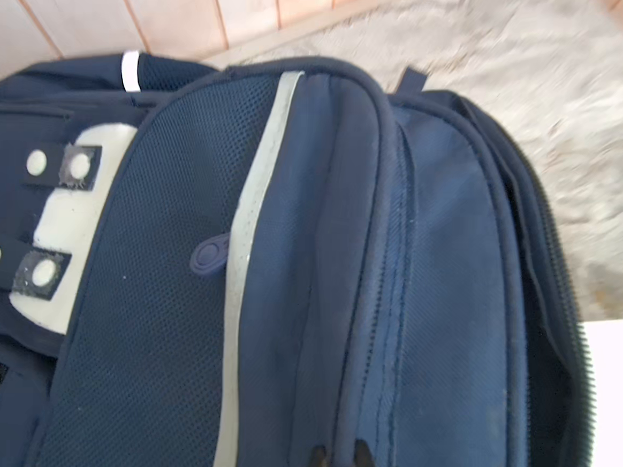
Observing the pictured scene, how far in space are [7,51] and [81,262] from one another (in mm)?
213

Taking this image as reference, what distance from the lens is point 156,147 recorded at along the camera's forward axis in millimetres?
197

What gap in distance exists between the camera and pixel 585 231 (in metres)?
0.325

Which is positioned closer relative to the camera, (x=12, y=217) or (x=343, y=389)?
(x=343, y=389)

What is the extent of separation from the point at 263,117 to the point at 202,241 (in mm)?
59

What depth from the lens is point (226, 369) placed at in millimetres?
134

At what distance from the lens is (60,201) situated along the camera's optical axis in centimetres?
24.2

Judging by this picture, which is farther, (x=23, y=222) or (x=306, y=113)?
(x=23, y=222)

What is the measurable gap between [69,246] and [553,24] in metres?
0.531

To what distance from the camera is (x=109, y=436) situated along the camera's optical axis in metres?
0.141

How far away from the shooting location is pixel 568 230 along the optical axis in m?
0.325

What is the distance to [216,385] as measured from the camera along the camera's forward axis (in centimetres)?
13.5

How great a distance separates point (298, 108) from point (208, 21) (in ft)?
0.923

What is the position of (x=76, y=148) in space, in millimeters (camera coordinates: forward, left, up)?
(255, 155, 52)

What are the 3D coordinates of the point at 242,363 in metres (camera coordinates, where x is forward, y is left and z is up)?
(0.132, 0.025, -0.045)

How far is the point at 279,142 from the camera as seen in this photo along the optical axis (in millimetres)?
159

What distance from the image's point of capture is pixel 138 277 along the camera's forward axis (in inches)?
6.72

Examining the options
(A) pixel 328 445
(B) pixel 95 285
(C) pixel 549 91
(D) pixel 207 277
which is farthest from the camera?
(C) pixel 549 91

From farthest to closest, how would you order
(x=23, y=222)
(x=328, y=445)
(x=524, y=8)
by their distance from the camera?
(x=524, y=8)
(x=23, y=222)
(x=328, y=445)

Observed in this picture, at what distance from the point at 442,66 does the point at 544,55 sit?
12.5 centimetres

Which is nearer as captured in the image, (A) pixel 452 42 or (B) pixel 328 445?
(B) pixel 328 445

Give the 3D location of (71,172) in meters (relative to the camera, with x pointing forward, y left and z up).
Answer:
(0.249, 0.154, 0.036)
